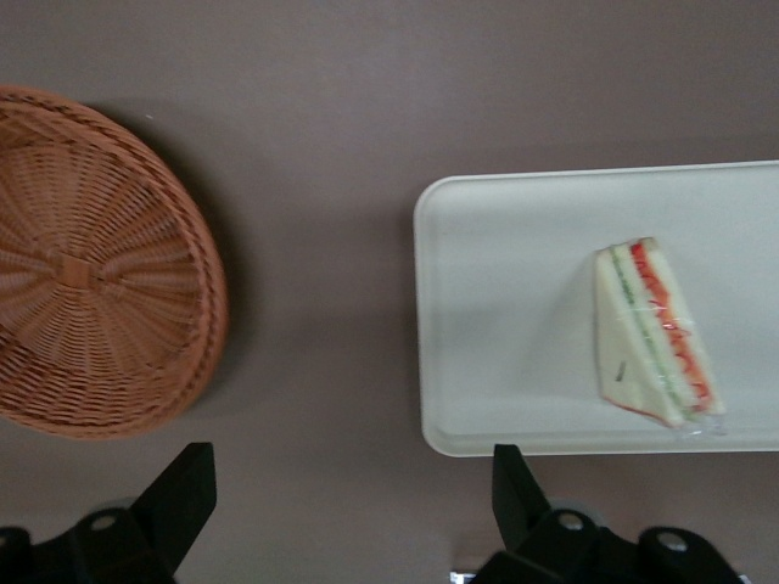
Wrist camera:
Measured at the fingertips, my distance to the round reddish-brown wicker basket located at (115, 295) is 354 millimeters.
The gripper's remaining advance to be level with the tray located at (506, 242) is 248 millimeters.
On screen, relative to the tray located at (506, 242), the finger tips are lower.
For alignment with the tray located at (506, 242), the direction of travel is right.
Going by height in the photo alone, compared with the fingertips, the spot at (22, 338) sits higher.
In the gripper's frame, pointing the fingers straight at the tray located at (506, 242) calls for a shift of 110 millimeters right and 59 millimeters up.
